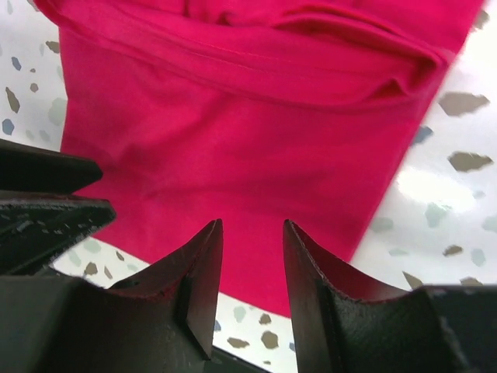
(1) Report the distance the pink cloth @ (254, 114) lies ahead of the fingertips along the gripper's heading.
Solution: Approximately 2.3 inches
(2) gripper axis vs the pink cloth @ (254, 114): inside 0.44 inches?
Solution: Nope
